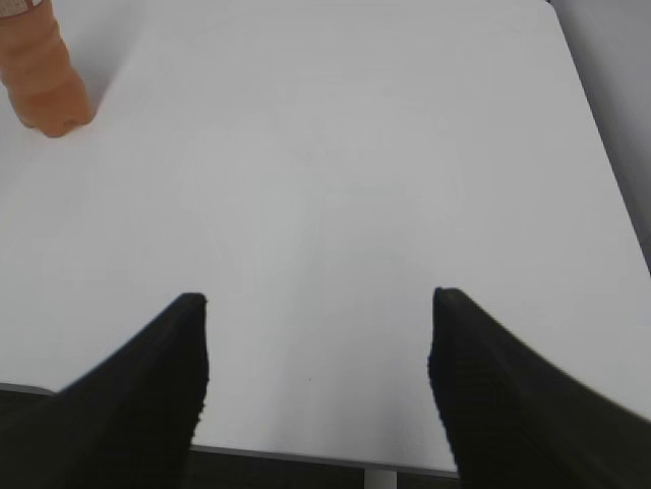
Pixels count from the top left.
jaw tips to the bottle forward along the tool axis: 12.9 inches.
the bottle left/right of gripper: Left.
